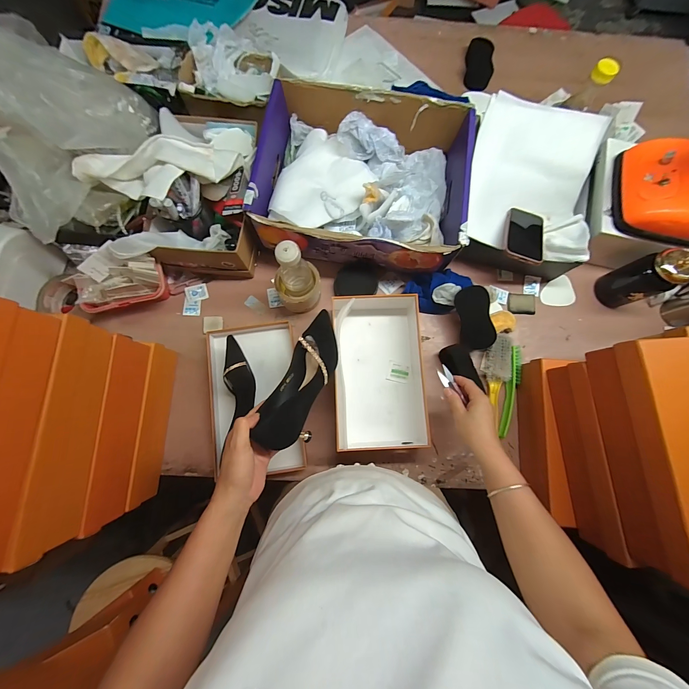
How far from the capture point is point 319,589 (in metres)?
0.24

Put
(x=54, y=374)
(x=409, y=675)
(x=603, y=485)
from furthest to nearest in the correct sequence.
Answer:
(x=603, y=485) > (x=54, y=374) > (x=409, y=675)

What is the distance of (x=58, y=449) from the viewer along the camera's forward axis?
1.238ft

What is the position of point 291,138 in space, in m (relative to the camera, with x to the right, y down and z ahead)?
(-0.118, -0.459, 0.670)

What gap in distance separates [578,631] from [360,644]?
265 mm

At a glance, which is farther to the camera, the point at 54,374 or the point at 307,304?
the point at 307,304

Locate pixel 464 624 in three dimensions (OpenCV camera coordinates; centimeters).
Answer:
(8.1, 19.0, 20.4)

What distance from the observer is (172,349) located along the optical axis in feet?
2.09

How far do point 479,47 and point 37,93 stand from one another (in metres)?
0.94

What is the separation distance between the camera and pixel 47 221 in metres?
0.51

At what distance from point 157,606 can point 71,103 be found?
769 mm

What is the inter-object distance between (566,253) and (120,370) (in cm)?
83.0

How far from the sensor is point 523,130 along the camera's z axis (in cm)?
63.0

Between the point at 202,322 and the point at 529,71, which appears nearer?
the point at 202,322

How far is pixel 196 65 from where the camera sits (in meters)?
0.67

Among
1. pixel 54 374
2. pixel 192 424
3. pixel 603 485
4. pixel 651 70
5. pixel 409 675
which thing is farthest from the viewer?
pixel 651 70

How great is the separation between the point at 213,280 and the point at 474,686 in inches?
27.78

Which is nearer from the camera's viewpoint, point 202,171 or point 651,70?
point 202,171

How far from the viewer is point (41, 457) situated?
1.165 ft

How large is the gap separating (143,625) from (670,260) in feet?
3.06

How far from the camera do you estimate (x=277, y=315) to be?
2.172 ft

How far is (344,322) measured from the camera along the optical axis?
0.64 metres

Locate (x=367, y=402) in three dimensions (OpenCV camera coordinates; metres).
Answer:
(0.049, 0.122, 0.630)
